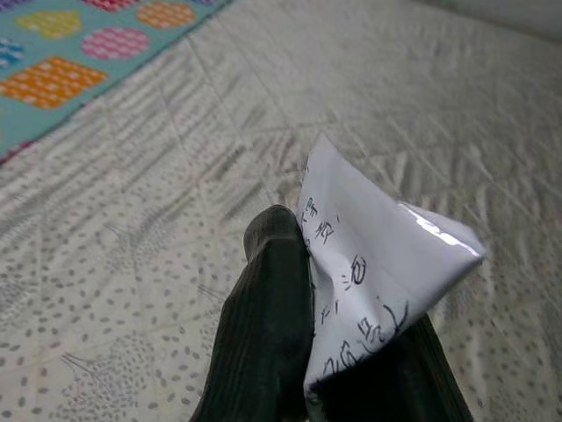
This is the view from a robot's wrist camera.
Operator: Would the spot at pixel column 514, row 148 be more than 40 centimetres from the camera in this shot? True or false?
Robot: true
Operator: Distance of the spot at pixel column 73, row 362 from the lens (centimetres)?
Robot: About 34.9 centimetres.
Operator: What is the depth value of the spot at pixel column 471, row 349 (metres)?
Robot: About 0.406 metres from the camera.
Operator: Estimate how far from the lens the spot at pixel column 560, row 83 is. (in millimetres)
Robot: Roughly 867 millimetres.
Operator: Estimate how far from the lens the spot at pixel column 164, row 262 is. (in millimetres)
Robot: I'd say 428 millimetres.
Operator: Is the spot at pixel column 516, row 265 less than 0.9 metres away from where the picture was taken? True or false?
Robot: true
